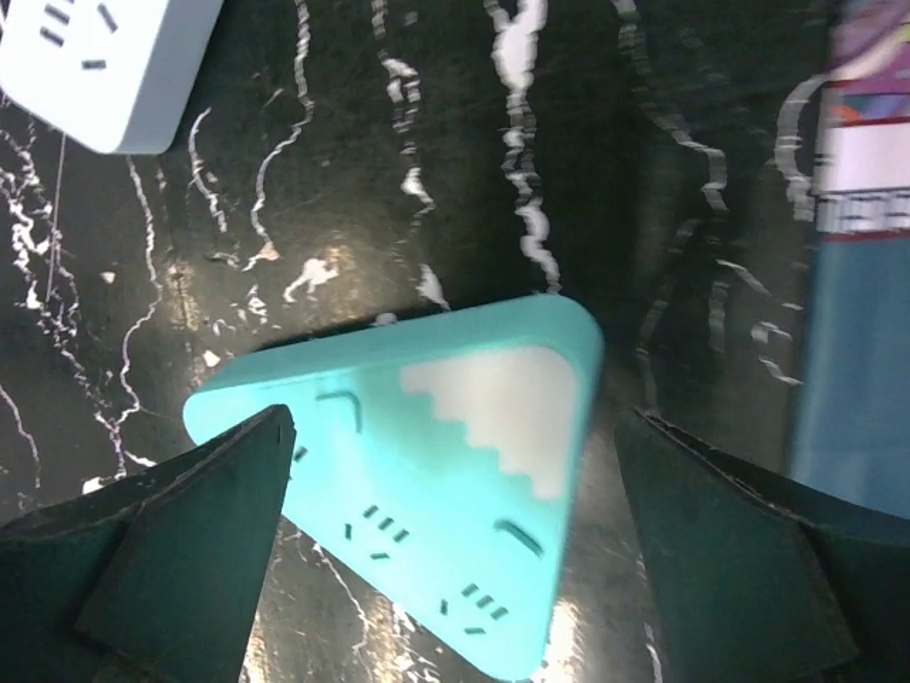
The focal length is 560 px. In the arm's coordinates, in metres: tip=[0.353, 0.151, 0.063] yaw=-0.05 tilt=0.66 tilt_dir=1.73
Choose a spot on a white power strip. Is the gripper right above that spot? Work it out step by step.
White power strip: at (105, 70)
Going straight down, the gripper lands at: (454, 419)
Gap right in the image ≈ -0.103 m
Gap up in the image ≈ 0.096 m
Image right, in the arm's axes = (cos(yaw), sin(yaw)) = (cos(-0.05), sin(-0.05)) = (0.999, -0.050)
Image up, in the arm's axes = (-sin(yaw), cos(yaw)) = (0.050, 0.999)
Move = gap right × image right + gap up × image up = -0.103 × (0.999, -0.050) + 0.096 × (0.050, 0.999) = (-0.098, 0.101) m
Target = tip + move = (0.353, 0.151) + (-0.098, 0.101) = (0.255, 0.252) m
Distance to move = √((-0.098)² + 0.101²) = 0.141 m
Lined up (within 0.02 m)? 0.141 ≥ 0.02, so no
